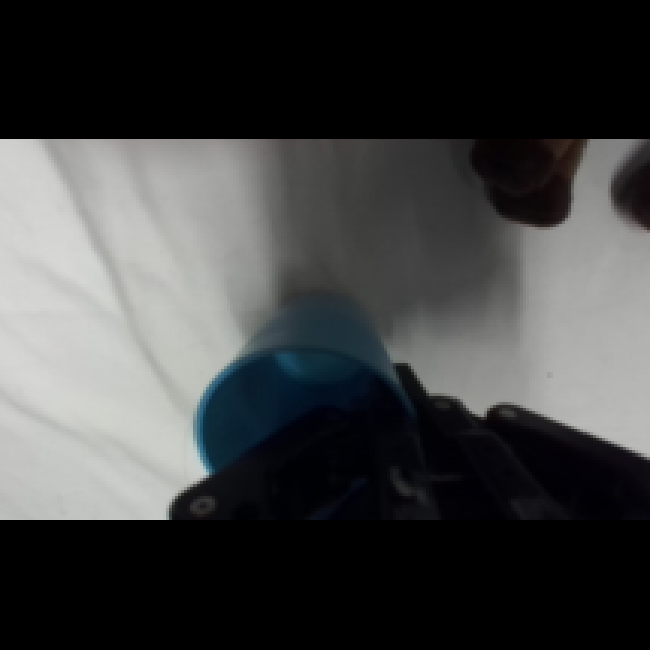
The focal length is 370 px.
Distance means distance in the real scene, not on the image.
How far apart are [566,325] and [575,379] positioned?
3.6cm

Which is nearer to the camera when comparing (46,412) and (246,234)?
(246,234)

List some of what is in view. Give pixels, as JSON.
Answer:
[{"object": "black linkage", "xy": [430, 476]}]

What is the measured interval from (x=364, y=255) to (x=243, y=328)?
2.98 inches

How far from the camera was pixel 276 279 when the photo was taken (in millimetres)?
189

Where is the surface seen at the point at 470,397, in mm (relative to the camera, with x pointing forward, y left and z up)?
(213, -85, -43)

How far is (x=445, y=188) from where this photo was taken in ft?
0.559

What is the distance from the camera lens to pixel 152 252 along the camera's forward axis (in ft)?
0.611

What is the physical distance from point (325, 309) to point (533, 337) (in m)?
0.121

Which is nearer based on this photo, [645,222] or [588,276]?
[645,222]

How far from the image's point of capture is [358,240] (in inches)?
7.11

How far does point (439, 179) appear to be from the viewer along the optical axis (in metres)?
0.169

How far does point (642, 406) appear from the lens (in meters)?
0.212

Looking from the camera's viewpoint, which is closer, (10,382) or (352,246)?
(352,246)

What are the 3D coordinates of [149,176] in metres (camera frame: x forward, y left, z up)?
(0.173, 0.081, 0.069)

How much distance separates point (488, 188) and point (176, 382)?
7.57 inches

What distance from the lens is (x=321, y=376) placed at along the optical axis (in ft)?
0.638

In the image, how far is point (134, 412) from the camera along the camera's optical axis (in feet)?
0.737
